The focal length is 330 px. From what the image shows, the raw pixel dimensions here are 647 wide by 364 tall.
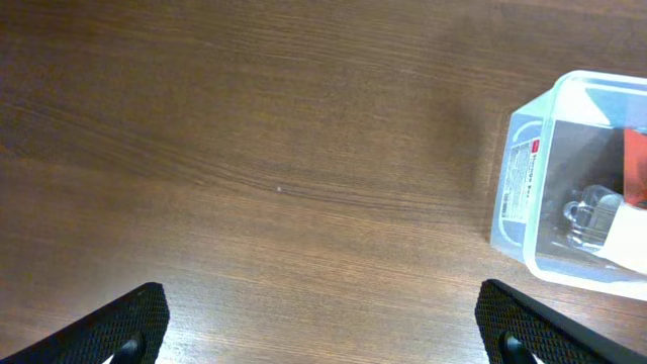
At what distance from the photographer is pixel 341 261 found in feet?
1.271

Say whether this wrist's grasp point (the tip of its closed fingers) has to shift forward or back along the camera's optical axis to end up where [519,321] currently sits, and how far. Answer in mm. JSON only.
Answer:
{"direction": "back", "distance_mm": 18}

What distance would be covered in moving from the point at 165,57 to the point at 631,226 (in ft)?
1.841

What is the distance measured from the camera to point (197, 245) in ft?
1.303

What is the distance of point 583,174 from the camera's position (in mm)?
374

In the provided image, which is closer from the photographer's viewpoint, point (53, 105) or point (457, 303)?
point (457, 303)

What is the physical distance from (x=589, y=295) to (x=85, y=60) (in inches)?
26.51

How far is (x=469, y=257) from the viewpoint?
37.9 centimetres

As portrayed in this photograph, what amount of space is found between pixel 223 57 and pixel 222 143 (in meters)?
0.107

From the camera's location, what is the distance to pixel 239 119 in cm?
40.1

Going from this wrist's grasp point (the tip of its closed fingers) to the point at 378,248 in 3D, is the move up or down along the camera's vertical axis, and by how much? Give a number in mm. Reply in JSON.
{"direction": "down", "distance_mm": 43}

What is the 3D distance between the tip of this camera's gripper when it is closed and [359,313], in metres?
0.315

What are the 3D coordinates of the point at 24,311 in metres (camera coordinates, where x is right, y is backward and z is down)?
(-0.374, -0.405, 0.160)

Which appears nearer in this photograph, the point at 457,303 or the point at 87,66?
the point at 457,303

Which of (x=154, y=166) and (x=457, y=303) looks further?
(x=154, y=166)

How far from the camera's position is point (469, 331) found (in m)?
0.376

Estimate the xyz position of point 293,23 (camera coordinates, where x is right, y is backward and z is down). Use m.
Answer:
(-0.038, -0.403, -0.196)

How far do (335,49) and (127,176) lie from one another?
30.0 centimetres

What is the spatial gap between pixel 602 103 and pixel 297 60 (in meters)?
0.326

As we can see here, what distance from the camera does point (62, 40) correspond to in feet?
1.374

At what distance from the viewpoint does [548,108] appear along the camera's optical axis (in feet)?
0.920

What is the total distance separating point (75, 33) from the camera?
0.418 m

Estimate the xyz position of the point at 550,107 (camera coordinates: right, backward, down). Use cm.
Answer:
(19.2, -27.7, -6.4)

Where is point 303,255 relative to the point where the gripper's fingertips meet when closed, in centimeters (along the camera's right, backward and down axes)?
(-2.4, -29.5, 5.2)

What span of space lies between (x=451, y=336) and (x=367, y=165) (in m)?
0.220
